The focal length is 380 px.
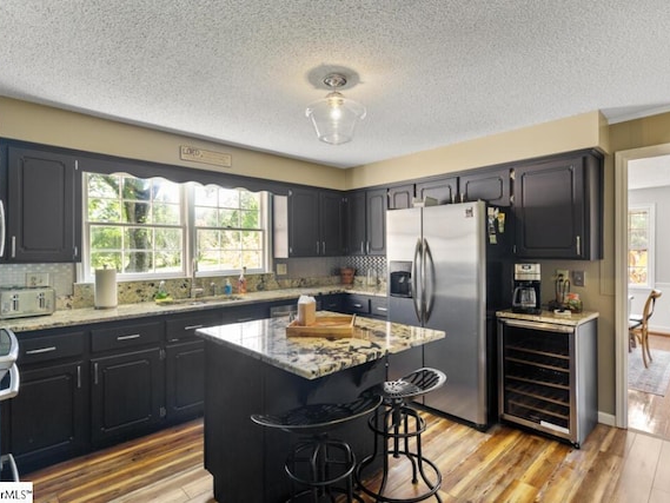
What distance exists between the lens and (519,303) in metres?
3.32

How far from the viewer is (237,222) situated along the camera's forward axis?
431cm

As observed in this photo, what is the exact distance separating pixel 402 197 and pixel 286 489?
10.6 feet

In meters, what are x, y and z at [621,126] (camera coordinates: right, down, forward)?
(2.34, -1.02, 3.04)

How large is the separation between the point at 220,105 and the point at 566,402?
341 cm

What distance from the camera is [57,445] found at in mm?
2583

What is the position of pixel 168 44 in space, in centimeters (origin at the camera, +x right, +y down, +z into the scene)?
(-85, -107, 198)

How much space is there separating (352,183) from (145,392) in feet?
10.9

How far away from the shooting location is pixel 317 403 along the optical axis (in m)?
1.95

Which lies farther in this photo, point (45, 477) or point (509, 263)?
point (509, 263)

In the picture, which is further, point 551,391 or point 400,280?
point 400,280

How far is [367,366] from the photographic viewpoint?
6.81 ft

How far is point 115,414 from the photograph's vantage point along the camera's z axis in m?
2.82

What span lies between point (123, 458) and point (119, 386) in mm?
485

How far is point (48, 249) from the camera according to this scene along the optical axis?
2.86m

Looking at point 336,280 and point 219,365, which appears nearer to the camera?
point 219,365

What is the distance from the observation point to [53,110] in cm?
289

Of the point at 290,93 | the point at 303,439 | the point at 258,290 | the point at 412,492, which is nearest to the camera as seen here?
the point at 303,439

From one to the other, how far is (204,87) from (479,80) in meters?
1.78

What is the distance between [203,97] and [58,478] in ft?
8.65

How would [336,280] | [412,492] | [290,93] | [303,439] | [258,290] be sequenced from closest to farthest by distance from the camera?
[303,439]
[412,492]
[290,93]
[258,290]
[336,280]

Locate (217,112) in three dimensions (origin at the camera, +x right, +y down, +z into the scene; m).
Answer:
(-0.91, -1.07, 2.96)

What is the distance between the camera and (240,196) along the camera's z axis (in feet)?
14.2
